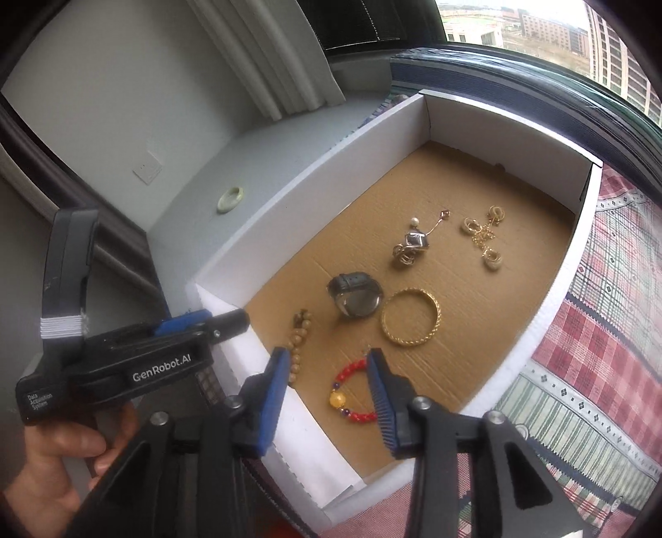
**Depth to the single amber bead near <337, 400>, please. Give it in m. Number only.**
0.246

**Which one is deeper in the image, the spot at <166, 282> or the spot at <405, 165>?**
spot at <166, 282>

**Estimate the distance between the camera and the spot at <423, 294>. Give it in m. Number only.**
0.270

